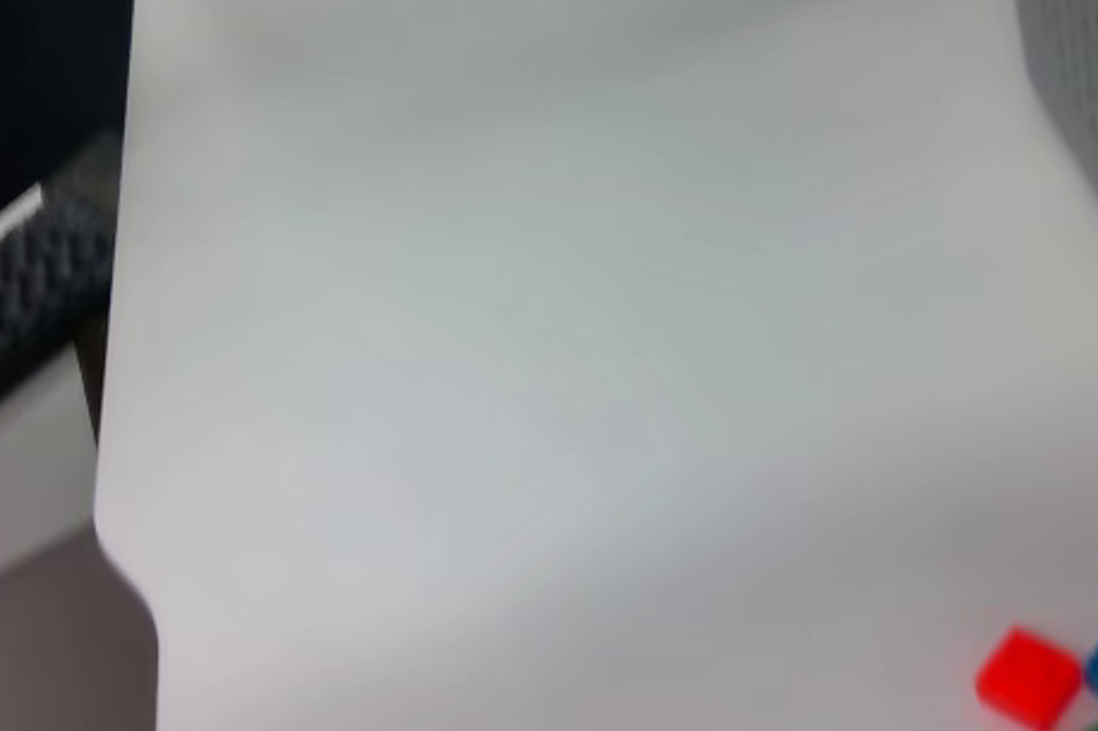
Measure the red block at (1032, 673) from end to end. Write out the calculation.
Physical size: about 1.8 cm
Endpoints: (1008, 717), (1050, 643)
Apparent size = sqrt((1050 - 1008)^2 + (717 - 643)^2) = 85 px
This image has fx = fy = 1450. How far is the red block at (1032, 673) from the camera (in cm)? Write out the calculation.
Depth = focal length * physical size / apparent size = 1450 * 1.8 / 85 = 30.7 cm
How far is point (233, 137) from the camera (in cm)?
56.5
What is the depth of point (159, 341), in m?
0.49
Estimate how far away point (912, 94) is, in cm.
44.2
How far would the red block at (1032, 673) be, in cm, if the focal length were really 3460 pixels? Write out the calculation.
Depth = focal length * physical size / apparent size = 3460 * 1.8 / 85 = 73.3 cm
